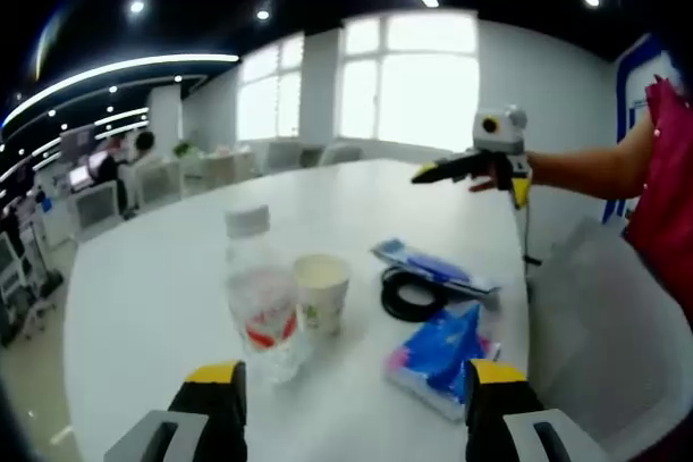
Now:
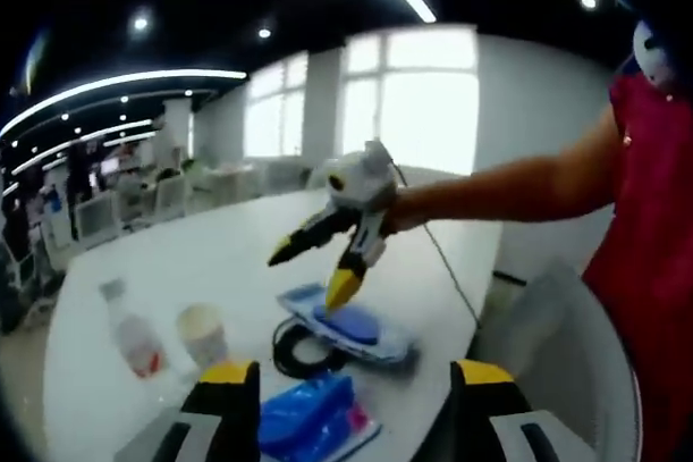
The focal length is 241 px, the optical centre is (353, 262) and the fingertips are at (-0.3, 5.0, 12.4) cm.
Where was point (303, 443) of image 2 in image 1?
[459, 370]
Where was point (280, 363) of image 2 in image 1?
[392, 309]
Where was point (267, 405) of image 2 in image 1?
[409, 345]
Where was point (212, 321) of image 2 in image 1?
[341, 267]
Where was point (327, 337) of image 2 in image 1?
[437, 278]
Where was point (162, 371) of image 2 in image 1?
[293, 335]
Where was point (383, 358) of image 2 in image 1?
[486, 291]
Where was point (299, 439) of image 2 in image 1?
[456, 367]
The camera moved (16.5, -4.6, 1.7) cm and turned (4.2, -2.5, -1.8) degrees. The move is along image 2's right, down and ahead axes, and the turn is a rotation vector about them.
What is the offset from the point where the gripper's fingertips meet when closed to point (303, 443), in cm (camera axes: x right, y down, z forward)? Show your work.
Match in image 1: (459, 370)
Lens distortion: too large to triangulate
Estimated depth ≈ 18.4 cm
Right of the camera ≈ -4.9 cm
Down from the camera ≈ 17.8 cm
Offset = (right, down, depth) - fingertips = (-4.9, 17.8, 18.4) - (-0.3, 5.0, 12.4) = (-4.6, 12.8, 6.0) cm
Between the fingers? no
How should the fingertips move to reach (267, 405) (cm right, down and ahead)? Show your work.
Match in image 1: (409, 345)
Lens distortion: too large to triangulate
Estimated depth ≈ 22.4 cm
Right of the camera ≈ -9.7 cm
Down from the camera ≈ 16.2 cm
Offset = (right, down, depth) - fingertips = (-9.7, 16.2, 22.4) - (-0.3, 5.0, 12.4) = (-9.4, 11.2, 10.0) cm
Between the fingers? no
